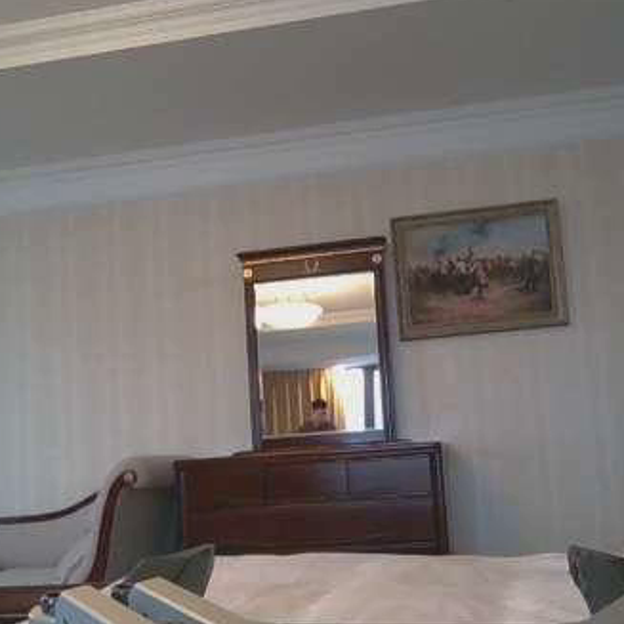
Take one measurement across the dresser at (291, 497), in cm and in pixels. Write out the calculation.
Physical size ≈ 110.2 cm
Opposite edges: (180, 497), (443, 497)
Size in pixels = 443 - 180 = 263 px
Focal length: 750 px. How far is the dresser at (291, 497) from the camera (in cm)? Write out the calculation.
Depth = focal length * physical size / size in pixels = 750 * 110.2 / 263 = 314.3 cm
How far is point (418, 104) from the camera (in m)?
3.419
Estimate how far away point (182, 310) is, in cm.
367.7
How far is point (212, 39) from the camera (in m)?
2.774
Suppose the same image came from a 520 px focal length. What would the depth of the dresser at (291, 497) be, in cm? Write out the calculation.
Depth = focal length * physical size / size in pixels = 520 * 110.2 / 263 = 217.9 cm
